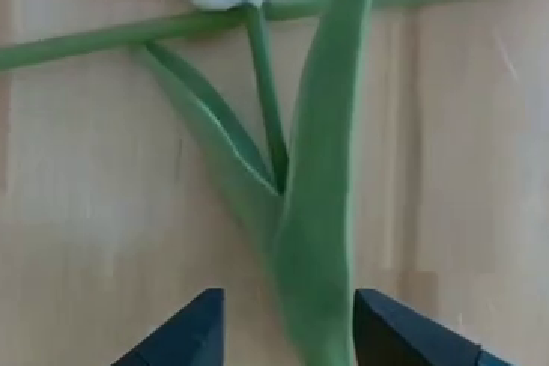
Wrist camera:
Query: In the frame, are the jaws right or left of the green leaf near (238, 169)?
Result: Right.
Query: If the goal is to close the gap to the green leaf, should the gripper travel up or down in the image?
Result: Up.
